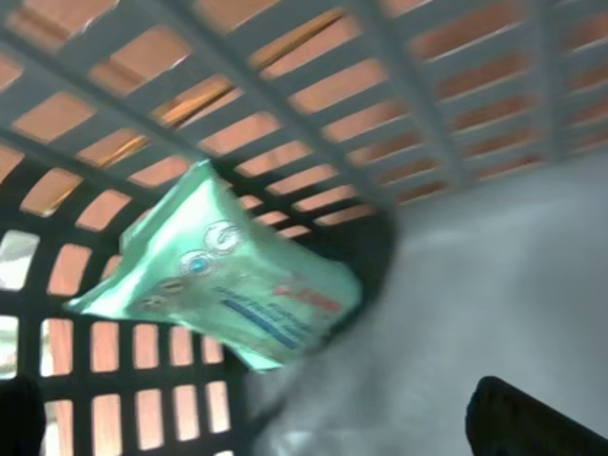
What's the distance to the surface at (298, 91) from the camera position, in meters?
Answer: 0.135 m.
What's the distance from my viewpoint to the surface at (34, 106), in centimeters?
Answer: Around 12.2 cm.
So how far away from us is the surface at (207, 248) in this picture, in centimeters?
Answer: Around 17.2 cm.
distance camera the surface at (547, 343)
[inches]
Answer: Estimated at 8.1 in.
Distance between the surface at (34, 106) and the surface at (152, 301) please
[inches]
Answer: That's roughly 3.6 in.
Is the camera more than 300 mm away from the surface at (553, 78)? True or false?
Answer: False
